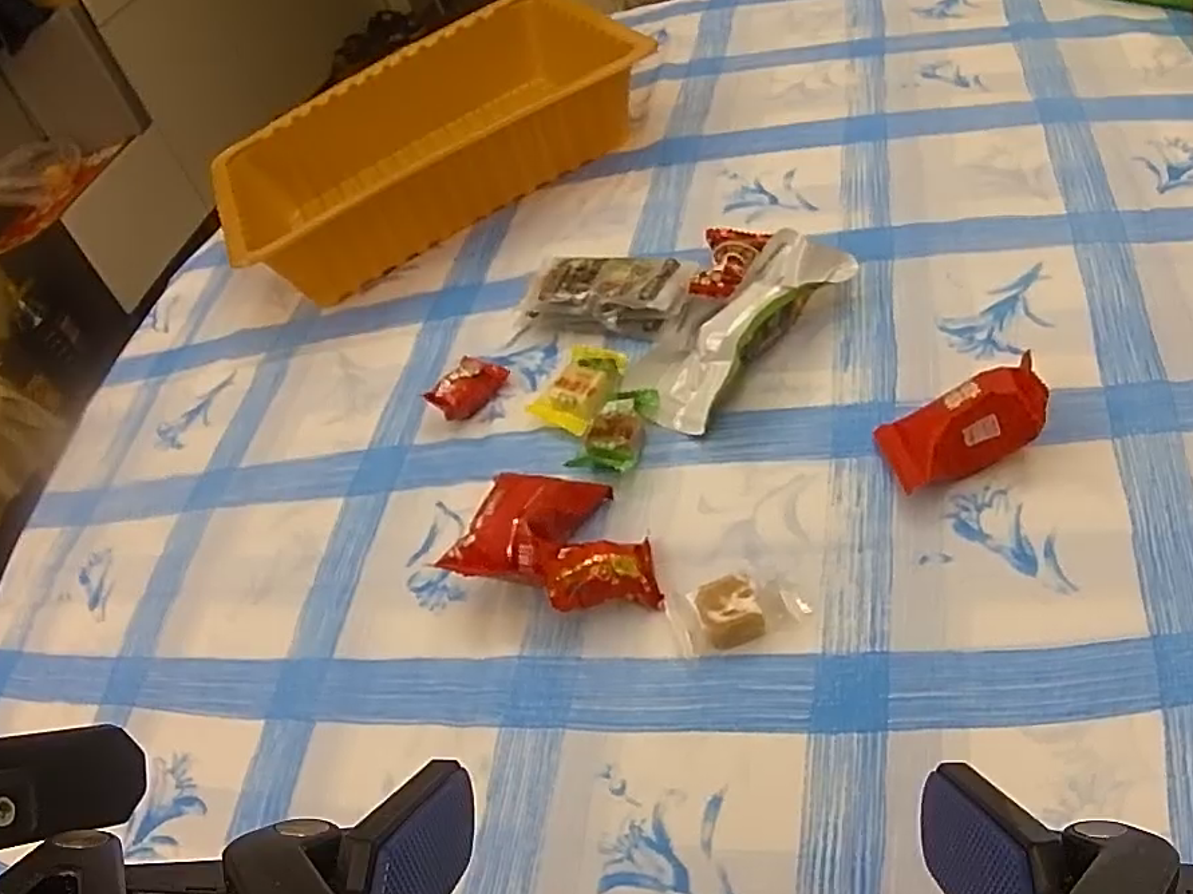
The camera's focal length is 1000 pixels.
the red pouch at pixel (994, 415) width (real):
3.1cm
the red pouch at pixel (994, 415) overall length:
6.5cm
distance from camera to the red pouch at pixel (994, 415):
34.7cm
